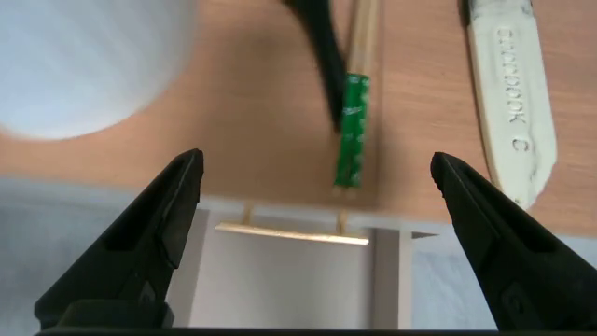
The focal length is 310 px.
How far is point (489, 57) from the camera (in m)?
0.22
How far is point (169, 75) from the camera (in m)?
0.20
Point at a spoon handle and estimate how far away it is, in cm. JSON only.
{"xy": [321, 56], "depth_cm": 21.6}
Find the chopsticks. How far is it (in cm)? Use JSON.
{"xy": [354, 131], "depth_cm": 20.3}
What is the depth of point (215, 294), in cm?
54.7
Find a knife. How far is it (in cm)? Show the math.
Pixel: (512, 103)
Edge pixels: (478, 108), (549, 97)
Apparent size = sqrt((549 - 478)**2 + (108 - 97)**2) = 72 px
True size ~ 5.0 cm
Distance = focal length * true size / apparent size = 310 * 5.0 / 72 = 21.5 cm
